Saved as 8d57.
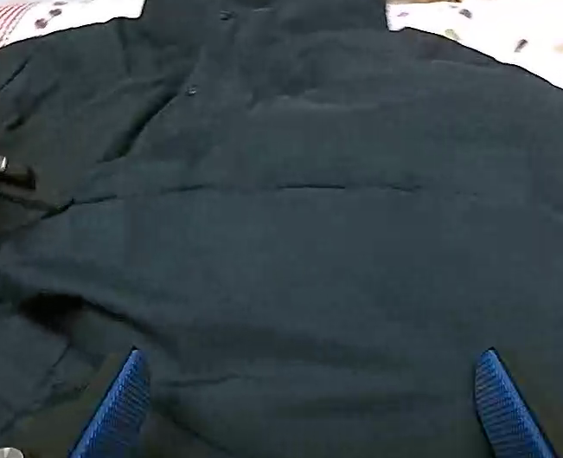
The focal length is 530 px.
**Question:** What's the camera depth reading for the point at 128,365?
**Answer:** 106 millimeters

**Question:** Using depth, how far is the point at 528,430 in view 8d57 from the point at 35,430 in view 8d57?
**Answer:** 85 millimeters

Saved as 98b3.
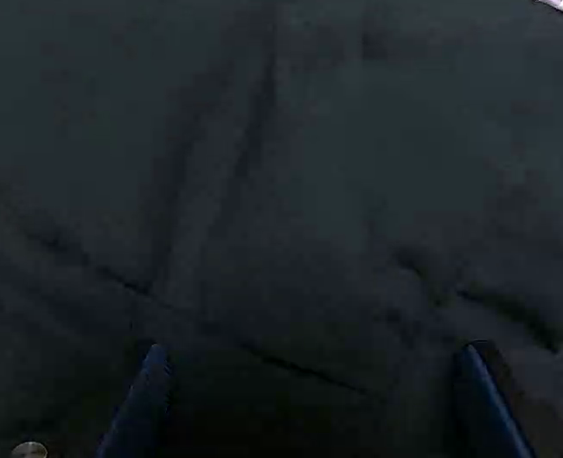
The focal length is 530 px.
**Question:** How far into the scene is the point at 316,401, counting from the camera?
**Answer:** 103 millimeters

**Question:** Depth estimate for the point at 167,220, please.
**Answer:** 118 millimeters

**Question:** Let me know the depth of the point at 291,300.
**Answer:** 110 millimeters

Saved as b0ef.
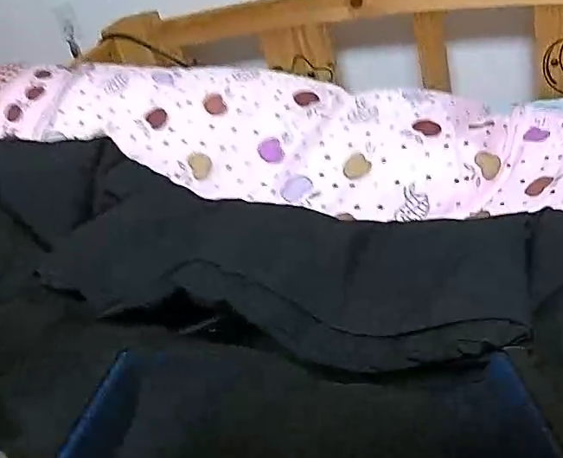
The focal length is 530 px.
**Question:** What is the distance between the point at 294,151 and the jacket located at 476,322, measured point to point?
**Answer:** 205 millimeters

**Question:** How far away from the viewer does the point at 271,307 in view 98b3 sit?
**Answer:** 110 millimeters

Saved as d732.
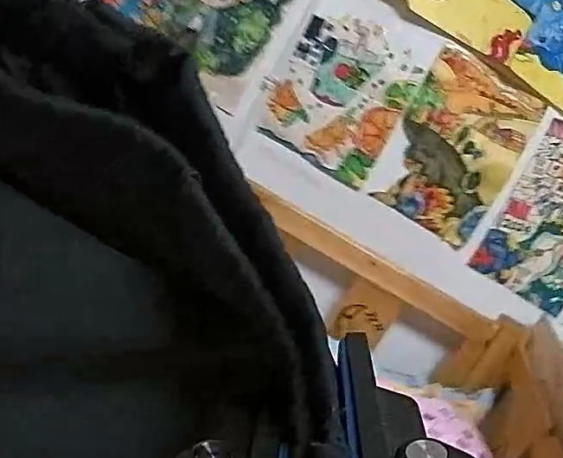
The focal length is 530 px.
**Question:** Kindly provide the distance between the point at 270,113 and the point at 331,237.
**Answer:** 302 millimeters

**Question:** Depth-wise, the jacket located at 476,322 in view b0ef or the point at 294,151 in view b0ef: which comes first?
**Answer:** the jacket located at 476,322 in view b0ef

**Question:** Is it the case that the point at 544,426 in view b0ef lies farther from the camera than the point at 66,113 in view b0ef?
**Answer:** no

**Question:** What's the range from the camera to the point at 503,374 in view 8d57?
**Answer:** 96 millimeters

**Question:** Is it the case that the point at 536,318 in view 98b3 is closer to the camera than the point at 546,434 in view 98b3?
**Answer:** no

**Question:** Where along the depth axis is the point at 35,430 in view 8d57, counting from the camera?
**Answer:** 82 millimeters

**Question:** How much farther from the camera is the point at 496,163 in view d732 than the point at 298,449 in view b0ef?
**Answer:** 922 millimeters

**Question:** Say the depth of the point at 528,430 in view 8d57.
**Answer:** 81 millimeters

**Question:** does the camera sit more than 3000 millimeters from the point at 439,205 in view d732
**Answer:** no

